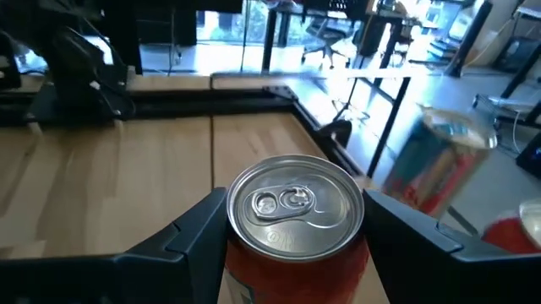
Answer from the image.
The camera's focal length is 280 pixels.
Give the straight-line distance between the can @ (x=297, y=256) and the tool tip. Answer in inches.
1.1
